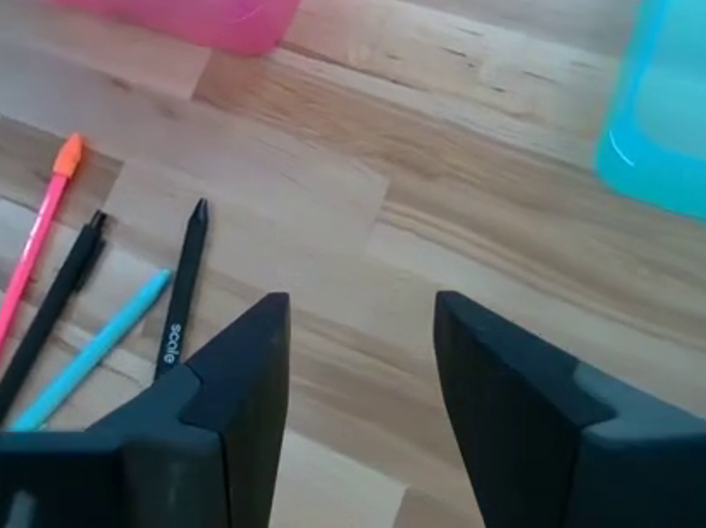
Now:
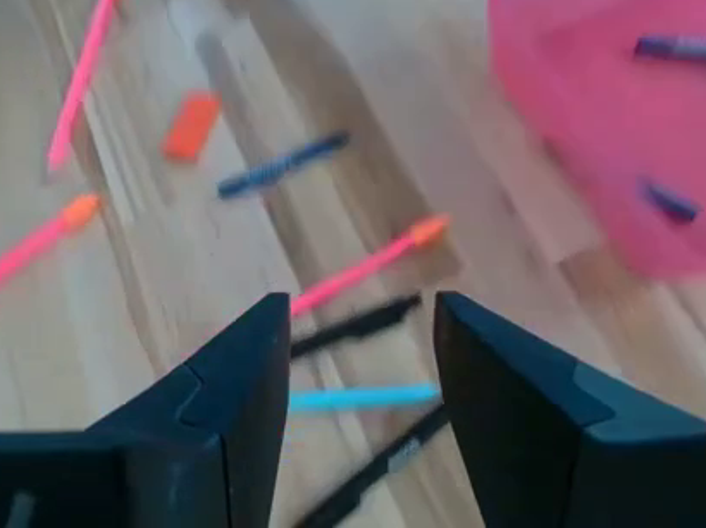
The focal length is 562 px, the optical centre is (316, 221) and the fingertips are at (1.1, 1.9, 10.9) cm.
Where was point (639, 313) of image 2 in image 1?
[278, 84]
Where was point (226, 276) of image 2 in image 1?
out of view
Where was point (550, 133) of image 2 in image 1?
[109, 4]
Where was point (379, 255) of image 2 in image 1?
[45, 207]
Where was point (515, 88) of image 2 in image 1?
out of view
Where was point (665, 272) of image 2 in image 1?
[269, 40]
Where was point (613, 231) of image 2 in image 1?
[209, 36]
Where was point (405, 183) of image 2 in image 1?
[26, 134]
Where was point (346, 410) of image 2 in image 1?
[108, 349]
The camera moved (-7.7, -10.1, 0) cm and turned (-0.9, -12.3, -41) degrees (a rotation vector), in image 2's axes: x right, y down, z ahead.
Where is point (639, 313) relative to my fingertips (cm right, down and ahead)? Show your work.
In image 1: (278, 84)
Lens distortion: small
With the camera's turn undone = (278, 84) rotated by (0.9, 12.3, 41) degrees = (495, 123)
Shift in y = 123 - 313 = -190 px
Pixels from centre = 123 - 221 = -98 px
Depth = (focal length * move down - pixels from centre * move ahead) / shift = (562 * (-10.1) - (-98) * 0) / (-190) = (-5676.2 - 0) / (-190) = -5676.2 / (-190) = 29.9 cm
Right of the camera ~ 17.3 cm
Down from the camera ~ 5.0 cm
Offset = (right, down, depth) - fingertips = (17.3, 5.0, 29.9) - (1.1, 1.9, 10.9) = (16.2, 3.1, 19.0) cm
Between the fingers? no
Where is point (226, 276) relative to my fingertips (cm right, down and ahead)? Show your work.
In image 1: out of view, so can't triangulate
Depth by eye ~ 33.2 cm
Right of the camera = (x - centre x) * depth / focal length = (226 - 316) * 33.2 / 562 = -5.3 cm
Down from the camera = (y - centre y) * depth / focal length = (276 - 221) * 33.2 / 562 = 3.2 cm
Offset = (right, down, depth) - fingertips = (-5.3, 3.2, 33.2) - (1.1, 1.9, 10.9) = (-6.4, 1.3, 22.3) cm
Between the fingers? no
